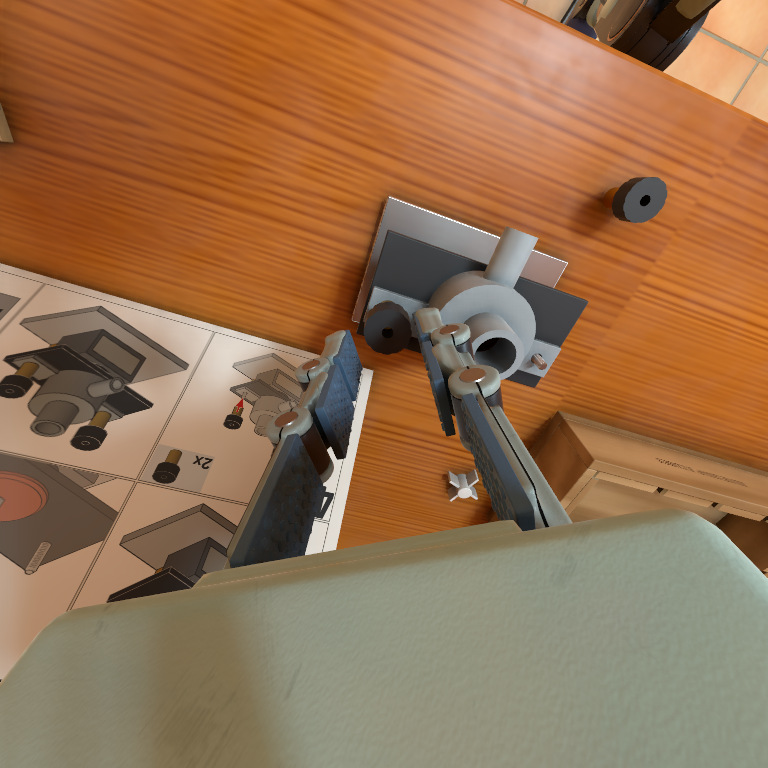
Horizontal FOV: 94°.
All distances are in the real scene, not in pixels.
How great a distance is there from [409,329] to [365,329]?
0.03 m

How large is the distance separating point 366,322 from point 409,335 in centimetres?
2.5

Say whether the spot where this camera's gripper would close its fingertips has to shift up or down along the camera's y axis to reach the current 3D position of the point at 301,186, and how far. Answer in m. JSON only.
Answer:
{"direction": "up", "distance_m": 0.134}

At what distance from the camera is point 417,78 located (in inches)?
9.10

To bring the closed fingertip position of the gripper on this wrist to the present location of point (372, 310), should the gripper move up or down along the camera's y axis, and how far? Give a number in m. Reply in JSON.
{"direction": "up", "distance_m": 0.030}

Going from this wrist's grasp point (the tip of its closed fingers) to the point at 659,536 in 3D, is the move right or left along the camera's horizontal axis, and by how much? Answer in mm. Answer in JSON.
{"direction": "right", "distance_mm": 29}

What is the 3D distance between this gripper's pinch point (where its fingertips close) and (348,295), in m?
0.15

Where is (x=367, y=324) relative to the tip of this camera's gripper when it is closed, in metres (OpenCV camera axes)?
(-0.010, -0.021, 0.027)

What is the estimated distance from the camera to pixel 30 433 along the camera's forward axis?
236 millimetres

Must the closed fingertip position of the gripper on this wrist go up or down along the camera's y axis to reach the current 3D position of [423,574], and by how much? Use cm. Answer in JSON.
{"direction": "down", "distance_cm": 3.5}

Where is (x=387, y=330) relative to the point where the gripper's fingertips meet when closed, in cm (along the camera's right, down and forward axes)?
(0.1, -2.0, 4.1)

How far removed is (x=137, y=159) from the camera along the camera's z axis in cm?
25.4

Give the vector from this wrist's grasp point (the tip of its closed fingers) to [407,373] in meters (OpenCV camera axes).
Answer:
(0.021, 0.002, 0.170)

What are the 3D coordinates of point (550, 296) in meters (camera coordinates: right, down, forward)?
(0.109, -0.057, 0.232)

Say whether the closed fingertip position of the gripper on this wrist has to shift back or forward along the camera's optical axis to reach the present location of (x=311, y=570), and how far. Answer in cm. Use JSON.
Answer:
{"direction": "back", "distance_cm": 12.1}

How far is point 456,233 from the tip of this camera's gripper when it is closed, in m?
0.15

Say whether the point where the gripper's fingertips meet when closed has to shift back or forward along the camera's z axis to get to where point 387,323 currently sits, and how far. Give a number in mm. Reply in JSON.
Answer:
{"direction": "forward", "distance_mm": 26}

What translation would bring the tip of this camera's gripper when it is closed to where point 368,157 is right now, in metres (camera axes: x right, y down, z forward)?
(-0.012, -0.150, 0.083)

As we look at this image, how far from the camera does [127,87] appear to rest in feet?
0.77

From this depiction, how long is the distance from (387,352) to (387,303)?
0.091 feet
